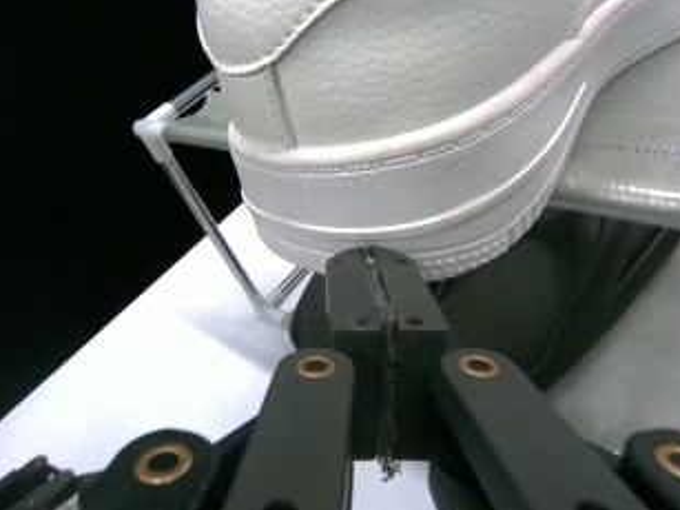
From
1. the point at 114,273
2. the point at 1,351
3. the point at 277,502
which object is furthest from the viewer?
the point at 114,273

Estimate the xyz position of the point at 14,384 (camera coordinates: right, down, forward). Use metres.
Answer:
(-0.710, 0.282, 1.017)

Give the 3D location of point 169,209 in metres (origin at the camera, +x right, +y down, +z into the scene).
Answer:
(-0.423, -0.113, 1.179)

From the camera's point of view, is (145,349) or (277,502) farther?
(145,349)

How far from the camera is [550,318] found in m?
0.29

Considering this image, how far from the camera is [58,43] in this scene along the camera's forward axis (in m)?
0.91

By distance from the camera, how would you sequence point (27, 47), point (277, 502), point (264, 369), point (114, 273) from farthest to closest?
point (114, 273), point (27, 47), point (264, 369), point (277, 502)

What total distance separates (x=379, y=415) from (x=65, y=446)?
405 millimetres

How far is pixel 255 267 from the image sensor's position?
470mm

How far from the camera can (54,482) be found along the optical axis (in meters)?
0.31

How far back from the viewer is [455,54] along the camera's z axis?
0.09 m

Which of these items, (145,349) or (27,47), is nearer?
(145,349)

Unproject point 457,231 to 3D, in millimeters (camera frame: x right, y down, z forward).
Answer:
(27, -5, 113)

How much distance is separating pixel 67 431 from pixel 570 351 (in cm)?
39.3

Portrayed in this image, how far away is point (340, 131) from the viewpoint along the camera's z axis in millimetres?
96

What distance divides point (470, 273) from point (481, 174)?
245mm

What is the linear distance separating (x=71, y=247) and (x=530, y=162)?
1.12 m

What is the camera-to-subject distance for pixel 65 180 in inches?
38.97

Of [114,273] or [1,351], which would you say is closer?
[1,351]

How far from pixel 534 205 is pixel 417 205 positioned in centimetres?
3.3

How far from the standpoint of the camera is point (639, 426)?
10.13 inches

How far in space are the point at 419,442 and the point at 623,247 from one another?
10.62 inches

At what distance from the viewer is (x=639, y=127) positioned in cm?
14.3
